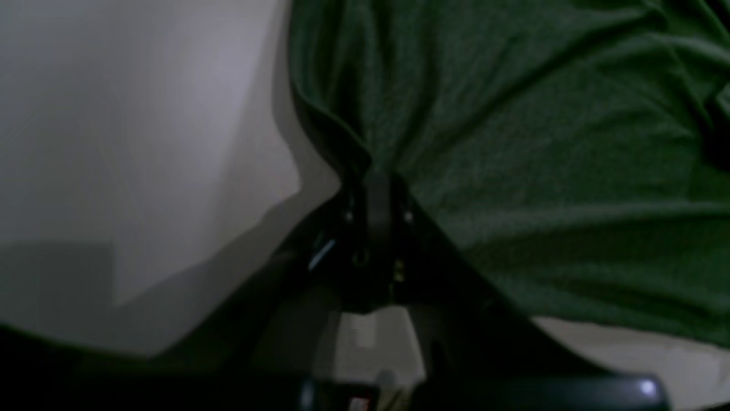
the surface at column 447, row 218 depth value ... 0.134 meters
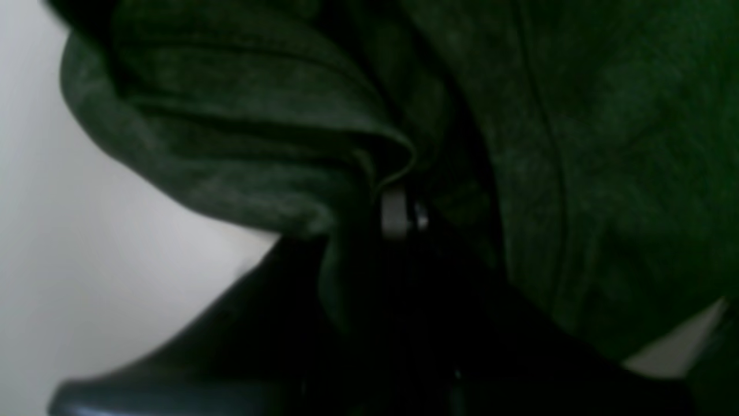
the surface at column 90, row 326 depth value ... 0.114 meters
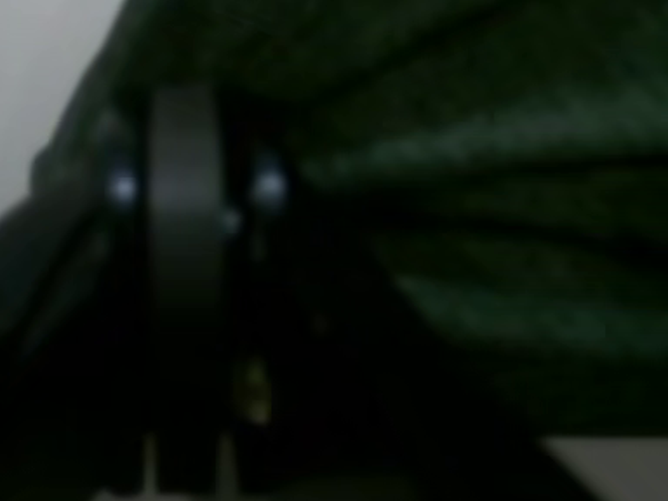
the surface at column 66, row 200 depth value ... 0.096 meters
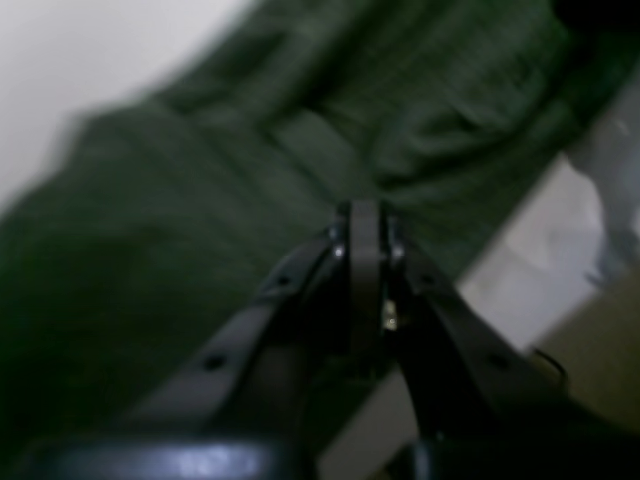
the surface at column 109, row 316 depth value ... 0.199 meters
